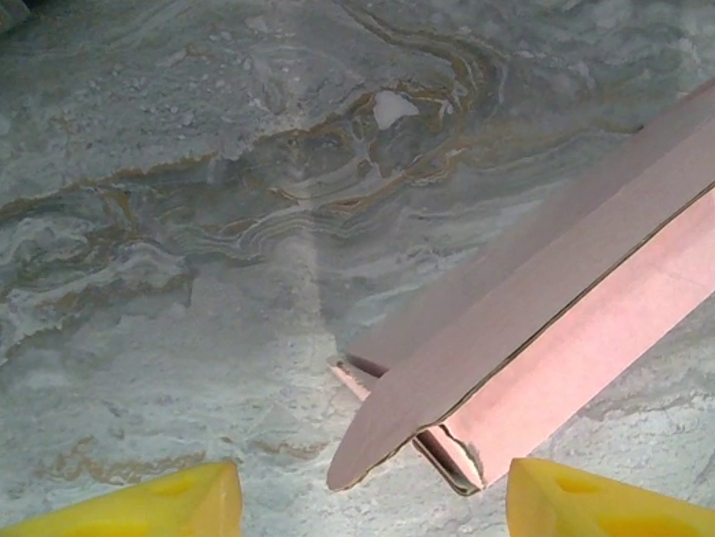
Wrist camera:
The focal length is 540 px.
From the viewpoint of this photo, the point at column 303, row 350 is 24.8 cm away.
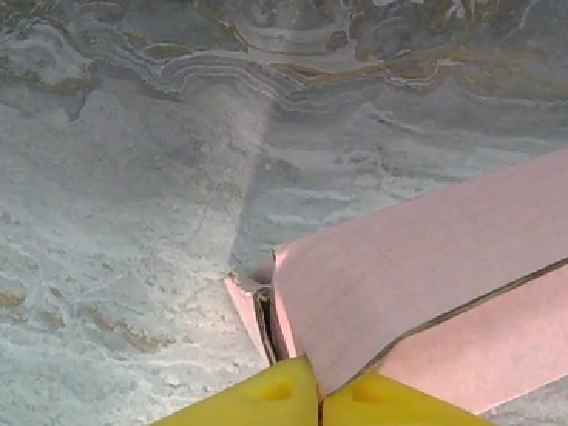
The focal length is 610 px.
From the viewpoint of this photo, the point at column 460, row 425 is 7.1 cm away.
